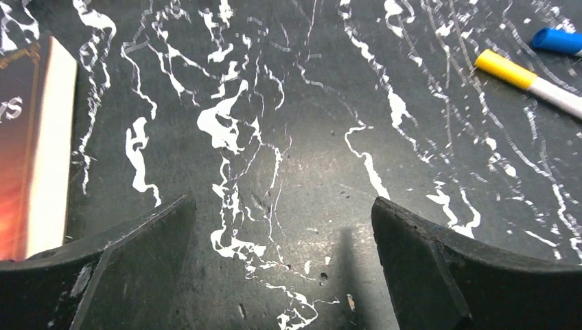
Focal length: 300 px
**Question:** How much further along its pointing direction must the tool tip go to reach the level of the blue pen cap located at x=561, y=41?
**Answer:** 14.9 cm

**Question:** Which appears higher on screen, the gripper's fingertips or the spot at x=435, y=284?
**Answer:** The gripper's fingertips

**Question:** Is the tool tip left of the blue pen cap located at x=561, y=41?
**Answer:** Yes

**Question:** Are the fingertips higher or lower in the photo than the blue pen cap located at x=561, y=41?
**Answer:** Lower

